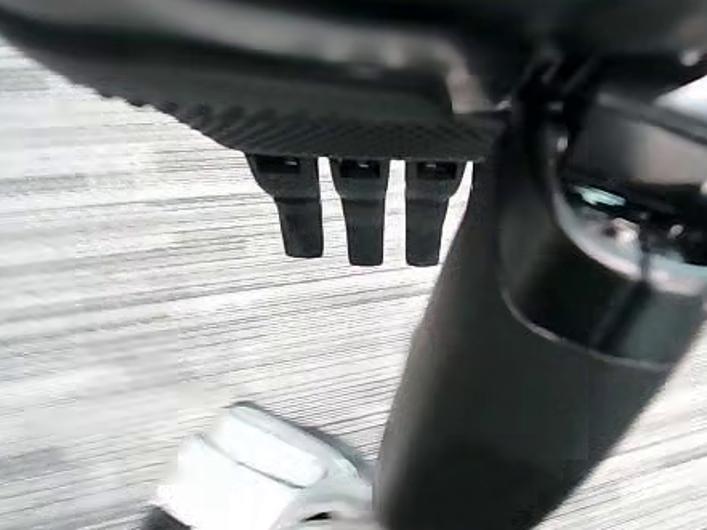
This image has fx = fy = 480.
the spot at pixel (670, 410) observed depth	63.6 centimeters
foreground pick, the spot at pixel (691, 337) vs the spot at pixel (103, 353)	the spot at pixel (691, 337)
closer to camera (the spot at pixel (648, 482) vs the spot at pixel (496, 300))	the spot at pixel (496, 300)
depth to the spot at pixel (161, 244)	57.3 centimeters
camera range to the spot at pixel (361, 311)	59.1 centimeters
direct distance the spot at pixel (361, 311)–the spot at pixel (161, 244)	23.5 centimeters
